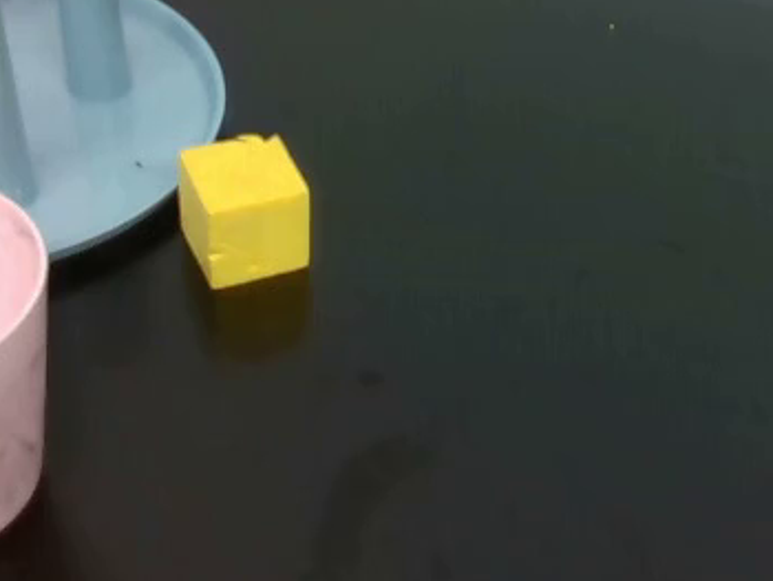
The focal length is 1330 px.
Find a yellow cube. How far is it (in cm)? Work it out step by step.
Location: (246, 213)
Opposite edges: (229, 140), (262, 280)
Size in the image = sqrt((262 - 229)^2 + (280 - 140)^2) = 144 px
True size: about 3.8 cm
Distance from the camera = focal length * true size / size in the image = 1330 * 3.8 / 144 = 35.1 cm
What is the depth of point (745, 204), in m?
0.396
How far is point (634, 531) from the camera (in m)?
0.301
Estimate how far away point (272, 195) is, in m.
0.335
